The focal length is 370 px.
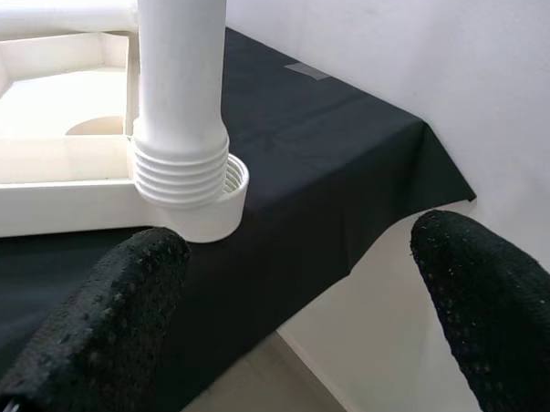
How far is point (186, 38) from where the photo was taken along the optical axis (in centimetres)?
19.2

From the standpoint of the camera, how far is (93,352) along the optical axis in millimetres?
59

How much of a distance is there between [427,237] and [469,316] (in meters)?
0.019

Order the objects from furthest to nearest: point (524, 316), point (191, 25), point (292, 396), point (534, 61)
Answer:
1. point (292, 396)
2. point (534, 61)
3. point (191, 25)
4. point (524, 316)

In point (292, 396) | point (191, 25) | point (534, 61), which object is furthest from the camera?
point (292, 396)

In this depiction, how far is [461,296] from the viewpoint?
83 millimetres

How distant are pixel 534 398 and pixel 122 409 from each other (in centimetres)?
7.2

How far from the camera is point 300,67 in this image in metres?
0.586

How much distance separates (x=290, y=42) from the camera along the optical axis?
61.2 centimetres

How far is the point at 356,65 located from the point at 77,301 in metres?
0.525

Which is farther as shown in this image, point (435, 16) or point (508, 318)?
point (435, 16)

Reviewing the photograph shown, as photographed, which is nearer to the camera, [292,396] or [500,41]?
[500,41]

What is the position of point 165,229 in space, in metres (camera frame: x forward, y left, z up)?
(0.096, 0.028, -0.006)

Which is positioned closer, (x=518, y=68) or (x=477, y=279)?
(x=477, y=279)

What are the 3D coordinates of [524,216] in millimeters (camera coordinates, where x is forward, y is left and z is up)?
(407, -275, -12)

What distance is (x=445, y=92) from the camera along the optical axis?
430 mm

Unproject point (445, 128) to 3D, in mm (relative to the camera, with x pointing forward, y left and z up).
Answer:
(445, -205, 93)

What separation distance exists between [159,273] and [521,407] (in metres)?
0.073

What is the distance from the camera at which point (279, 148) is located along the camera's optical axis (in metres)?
0.385

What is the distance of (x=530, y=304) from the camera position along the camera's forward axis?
0.064m

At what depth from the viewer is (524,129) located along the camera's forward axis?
0.376m

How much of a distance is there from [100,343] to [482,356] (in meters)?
0.072

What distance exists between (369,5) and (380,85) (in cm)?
10.0
